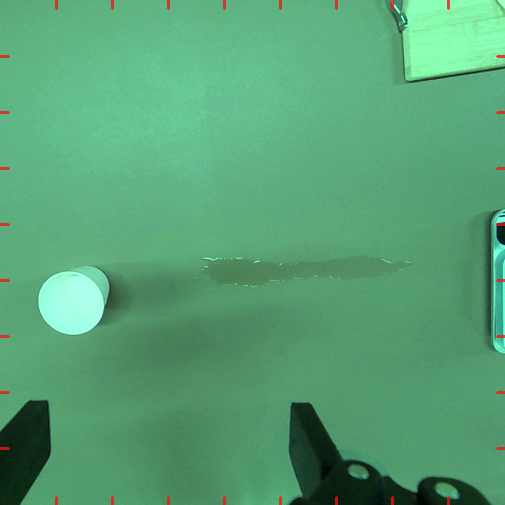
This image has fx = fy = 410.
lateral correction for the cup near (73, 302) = left
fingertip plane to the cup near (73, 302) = 37.4 cm
